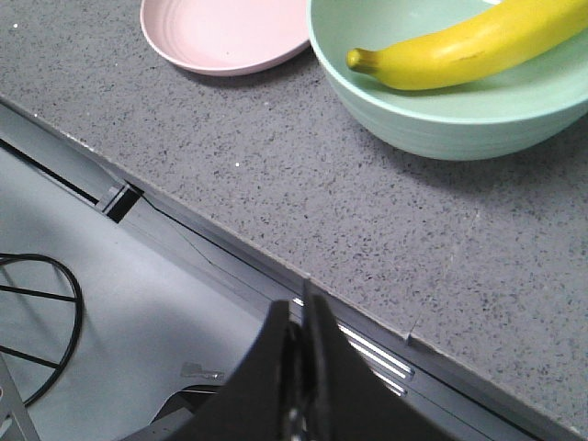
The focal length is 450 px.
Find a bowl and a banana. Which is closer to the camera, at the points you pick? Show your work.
Bowl: pixel (474, 126), depth ≈ 22.5 cm
Banana: pixel (513, 31), depth ≈ 28.4 cm
Comparison: 22.5 < 28.4
Closer to the camera: bowl
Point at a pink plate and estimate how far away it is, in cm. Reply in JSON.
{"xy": [211, 37], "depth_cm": 42.5}
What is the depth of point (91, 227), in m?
1.42
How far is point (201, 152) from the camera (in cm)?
37.1
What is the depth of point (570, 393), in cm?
24.8
